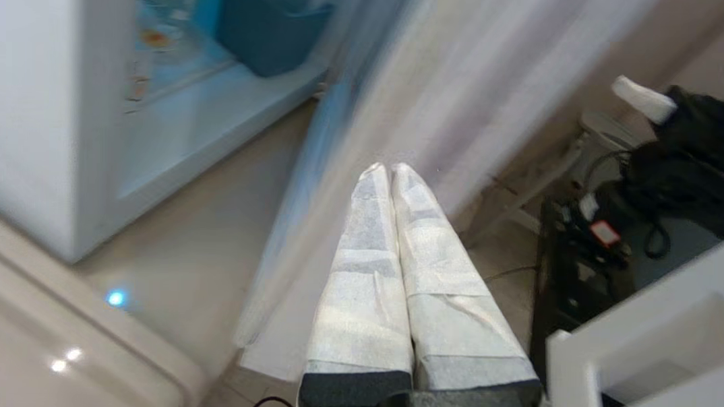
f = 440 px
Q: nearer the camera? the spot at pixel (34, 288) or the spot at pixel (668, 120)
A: the spot at pixel (34, 288)
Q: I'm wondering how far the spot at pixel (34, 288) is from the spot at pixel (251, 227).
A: roughly 6.6 inches
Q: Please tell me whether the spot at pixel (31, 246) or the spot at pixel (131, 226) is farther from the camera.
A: the spot at pixel (131, 226)
